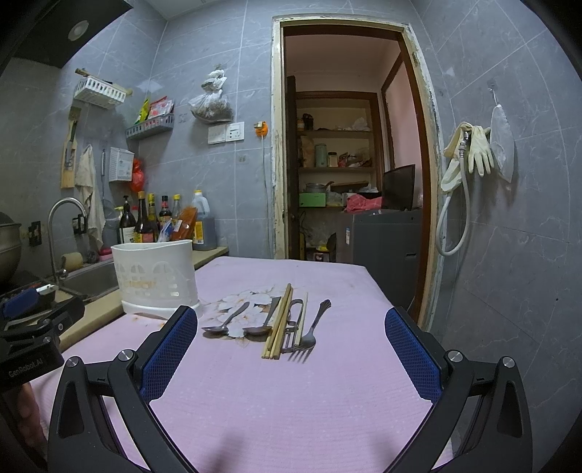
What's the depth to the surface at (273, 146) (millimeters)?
roughly 869 mm
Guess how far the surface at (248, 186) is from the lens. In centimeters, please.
roughly 90.5 cm
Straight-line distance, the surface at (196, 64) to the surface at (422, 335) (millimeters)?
roughly 1338 mm
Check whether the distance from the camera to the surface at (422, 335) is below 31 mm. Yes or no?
no
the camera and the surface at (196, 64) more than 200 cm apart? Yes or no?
no
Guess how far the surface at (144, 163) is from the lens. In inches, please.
roughly 37.2 in
